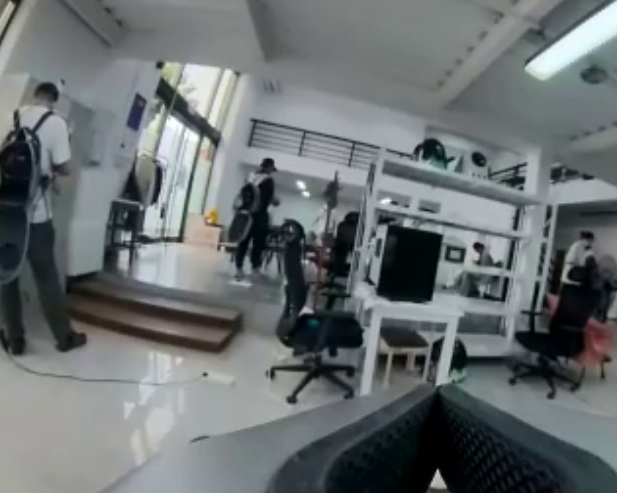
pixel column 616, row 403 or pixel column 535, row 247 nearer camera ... pixel column 616, row 403
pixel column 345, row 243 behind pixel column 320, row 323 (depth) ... 1.55 metres
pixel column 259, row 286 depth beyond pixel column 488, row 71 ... 1.74 metres
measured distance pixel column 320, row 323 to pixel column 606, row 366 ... 3.31 metres
